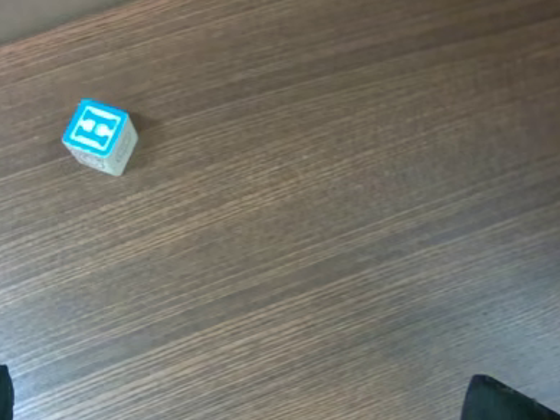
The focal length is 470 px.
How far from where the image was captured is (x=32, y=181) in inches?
11.19

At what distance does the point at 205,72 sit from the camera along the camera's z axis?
0.317m

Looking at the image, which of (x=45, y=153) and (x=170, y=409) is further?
(x=45, y=153)

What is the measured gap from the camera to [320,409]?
0.836 feet

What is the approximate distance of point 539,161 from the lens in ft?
1.028

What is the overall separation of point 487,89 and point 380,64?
0.238 ft

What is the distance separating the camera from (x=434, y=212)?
29.7 cm

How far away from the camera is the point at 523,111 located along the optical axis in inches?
12.78

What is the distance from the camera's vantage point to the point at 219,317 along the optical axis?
267mm

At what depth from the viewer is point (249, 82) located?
317 mm

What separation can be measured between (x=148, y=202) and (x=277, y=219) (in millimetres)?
80

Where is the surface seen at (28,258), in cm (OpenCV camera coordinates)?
(-15.3, 2.9, 26.9)

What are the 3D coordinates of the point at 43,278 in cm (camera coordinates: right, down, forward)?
(-14.1, 4.1, 26.6)

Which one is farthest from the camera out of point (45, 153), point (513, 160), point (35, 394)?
point (513, 160)

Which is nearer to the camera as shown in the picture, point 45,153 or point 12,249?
point 12,249

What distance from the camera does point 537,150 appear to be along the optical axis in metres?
0.316

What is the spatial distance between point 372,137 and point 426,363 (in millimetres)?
142

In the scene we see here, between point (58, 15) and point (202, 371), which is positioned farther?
point (58, 15)

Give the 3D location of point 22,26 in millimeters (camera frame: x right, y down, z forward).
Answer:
(-178, -127, 309)

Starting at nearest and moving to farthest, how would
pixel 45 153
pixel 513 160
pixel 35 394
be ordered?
pixel 35 394 → pixel 45 153 → pixel 513 160

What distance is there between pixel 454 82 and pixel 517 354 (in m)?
0.177

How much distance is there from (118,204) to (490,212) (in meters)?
0.230

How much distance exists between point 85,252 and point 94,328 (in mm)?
46
